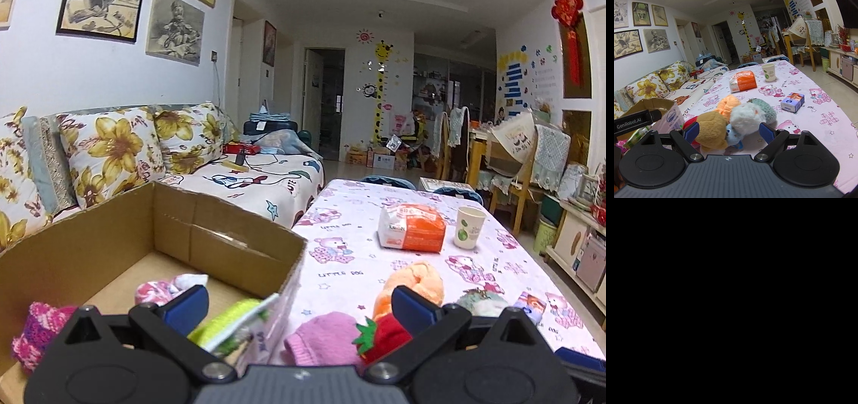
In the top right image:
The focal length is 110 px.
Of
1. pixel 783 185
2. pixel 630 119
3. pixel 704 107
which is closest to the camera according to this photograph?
pixel 783 185

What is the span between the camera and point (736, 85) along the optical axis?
51.1 cm

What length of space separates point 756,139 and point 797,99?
167 mm

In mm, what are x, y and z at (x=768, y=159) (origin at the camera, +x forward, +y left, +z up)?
(58, -22, -33)

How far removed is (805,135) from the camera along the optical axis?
3.06 inches

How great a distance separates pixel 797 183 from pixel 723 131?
0.573 ft

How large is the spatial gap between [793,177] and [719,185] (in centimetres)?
3.4

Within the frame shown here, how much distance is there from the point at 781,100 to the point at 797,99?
0.203 feet

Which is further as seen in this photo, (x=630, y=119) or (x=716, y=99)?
(x=716, y=99)

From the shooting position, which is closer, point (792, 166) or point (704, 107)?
point (792, 166)

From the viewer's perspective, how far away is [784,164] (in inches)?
1.97

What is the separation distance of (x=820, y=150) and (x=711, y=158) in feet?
0.229

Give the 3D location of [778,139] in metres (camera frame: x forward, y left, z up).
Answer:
(0.079, -0.037, -0.029)

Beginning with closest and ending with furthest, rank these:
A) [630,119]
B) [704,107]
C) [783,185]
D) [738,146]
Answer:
[783,185]
[630,119]
[738,146]
[704,107]

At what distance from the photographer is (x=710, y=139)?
7.51 inches

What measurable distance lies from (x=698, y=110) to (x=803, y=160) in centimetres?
44.6

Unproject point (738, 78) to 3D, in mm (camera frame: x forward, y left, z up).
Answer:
(510, -38, 100)

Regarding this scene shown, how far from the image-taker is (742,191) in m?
0.036

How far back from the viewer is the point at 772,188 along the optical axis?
36mm

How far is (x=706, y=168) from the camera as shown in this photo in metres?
0.051

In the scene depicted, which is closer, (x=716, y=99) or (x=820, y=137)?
(x=820, y=137)

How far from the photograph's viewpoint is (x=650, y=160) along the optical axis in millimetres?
48

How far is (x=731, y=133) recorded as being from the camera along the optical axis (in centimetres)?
22.1
